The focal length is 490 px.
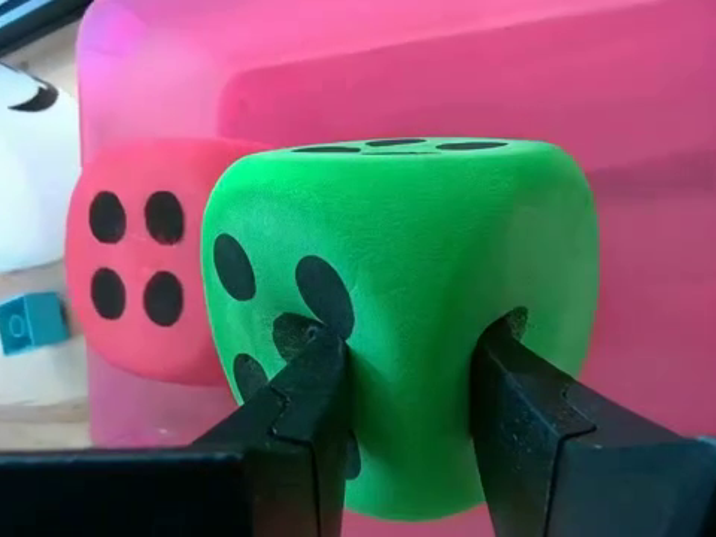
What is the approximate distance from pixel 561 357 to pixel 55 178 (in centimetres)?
26.2

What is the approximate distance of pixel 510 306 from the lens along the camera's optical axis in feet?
0.318

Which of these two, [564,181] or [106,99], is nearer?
[564,181]

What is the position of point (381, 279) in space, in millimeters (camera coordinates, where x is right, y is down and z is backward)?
(4, 2, -86)

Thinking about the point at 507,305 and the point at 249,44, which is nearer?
the point at 507,305

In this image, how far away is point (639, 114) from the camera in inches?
6.37

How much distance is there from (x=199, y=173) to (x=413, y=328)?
0.099 m

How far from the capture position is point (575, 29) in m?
0.168

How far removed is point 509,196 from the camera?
0.088 metres

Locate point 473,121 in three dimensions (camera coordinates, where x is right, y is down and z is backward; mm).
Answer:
(45, -57, -187)

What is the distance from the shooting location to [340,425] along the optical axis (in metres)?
0.079

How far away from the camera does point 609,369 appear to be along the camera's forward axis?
171mm

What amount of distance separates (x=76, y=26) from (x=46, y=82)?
1.49 inches

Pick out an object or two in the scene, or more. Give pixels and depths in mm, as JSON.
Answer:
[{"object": "green dotted die", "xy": [400, 299], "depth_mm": 85}]

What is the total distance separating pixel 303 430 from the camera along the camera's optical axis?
62 mm

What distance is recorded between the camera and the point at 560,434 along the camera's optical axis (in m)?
0.060

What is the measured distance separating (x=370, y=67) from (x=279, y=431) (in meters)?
0.176

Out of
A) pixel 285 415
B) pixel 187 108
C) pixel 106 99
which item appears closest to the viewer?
pixel 285 415
